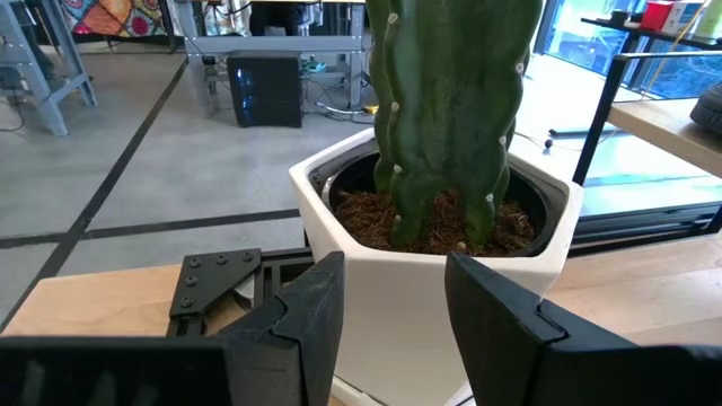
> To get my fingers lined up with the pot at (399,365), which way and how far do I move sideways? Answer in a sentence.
The left/right displacement of the pot at (399,365) relative to the tool tip is 0.7 cm to the right.
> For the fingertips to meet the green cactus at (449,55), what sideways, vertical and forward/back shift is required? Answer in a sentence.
To touch the green cactus at (449,55), the robot must shift its gripper 2.1 cm to the right, 6.2 cm up and 4.7 cm forward.
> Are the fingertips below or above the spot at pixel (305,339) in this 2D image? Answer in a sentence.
The fingertips appear above the spot at pixel (305,339) in the 2D image.
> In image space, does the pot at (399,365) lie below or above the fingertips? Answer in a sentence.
The pot at (399,365) appears below the fingertips in the image.
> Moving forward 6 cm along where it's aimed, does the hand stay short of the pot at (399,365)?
No
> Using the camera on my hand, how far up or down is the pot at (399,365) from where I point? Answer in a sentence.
The gripper's vertical error to the pot at (399,365), expressed in its own frame, is 8.1 cm down.
